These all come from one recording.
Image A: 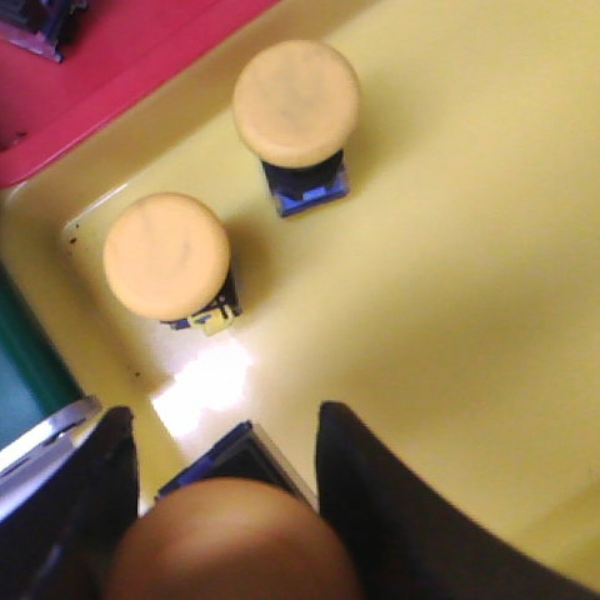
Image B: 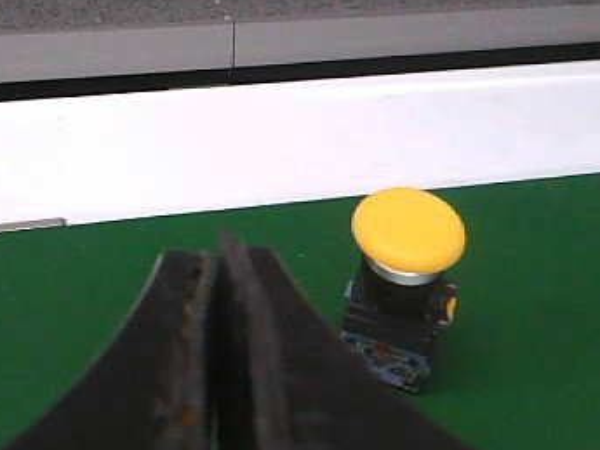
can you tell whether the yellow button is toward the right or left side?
Right
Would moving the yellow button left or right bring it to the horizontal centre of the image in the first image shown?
Right
